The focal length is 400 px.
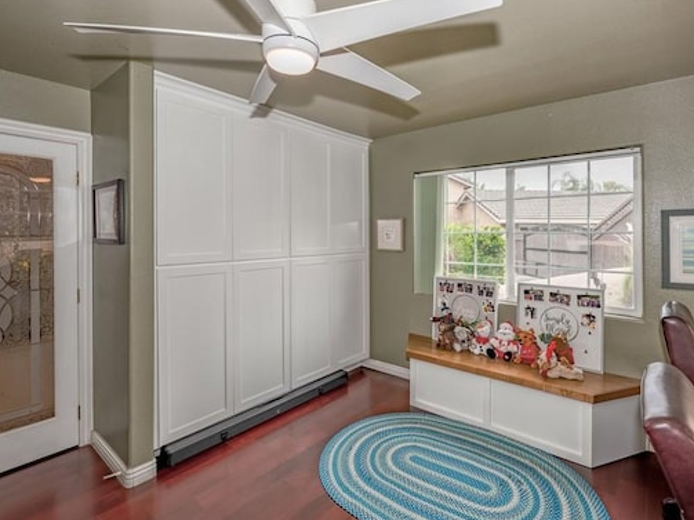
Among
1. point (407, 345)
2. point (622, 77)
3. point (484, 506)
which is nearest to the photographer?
point (484, 506)

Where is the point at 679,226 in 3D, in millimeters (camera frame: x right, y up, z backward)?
(2116, 209, -2437)

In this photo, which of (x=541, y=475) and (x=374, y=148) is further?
(x=374, y=148)

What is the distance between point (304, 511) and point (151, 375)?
3.88ft

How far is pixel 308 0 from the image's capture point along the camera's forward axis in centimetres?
130

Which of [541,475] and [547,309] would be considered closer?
[541,475]

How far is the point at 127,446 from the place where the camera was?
235 cm

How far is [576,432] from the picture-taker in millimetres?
2416

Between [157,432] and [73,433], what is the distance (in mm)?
715

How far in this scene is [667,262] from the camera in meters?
2.49

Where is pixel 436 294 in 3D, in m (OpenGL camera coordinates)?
(0.81, -0.31, -3.54)

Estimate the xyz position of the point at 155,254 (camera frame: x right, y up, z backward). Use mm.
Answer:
(-1152, 31, -2464)

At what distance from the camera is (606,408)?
2.39 metres

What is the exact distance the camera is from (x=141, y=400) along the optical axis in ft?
7.78

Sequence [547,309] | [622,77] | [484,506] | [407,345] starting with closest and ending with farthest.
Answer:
[484,506], [622,77], [547,309], [407,345]

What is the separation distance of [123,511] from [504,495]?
202 centimetres

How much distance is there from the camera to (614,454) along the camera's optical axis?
243cm

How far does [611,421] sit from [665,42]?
2.17m

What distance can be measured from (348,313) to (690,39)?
123 inches

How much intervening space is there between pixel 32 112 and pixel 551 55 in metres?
3.07

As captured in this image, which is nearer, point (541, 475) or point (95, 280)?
point (541, 475)

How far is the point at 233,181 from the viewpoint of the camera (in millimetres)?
2886

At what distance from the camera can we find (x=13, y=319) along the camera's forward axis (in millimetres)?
2550
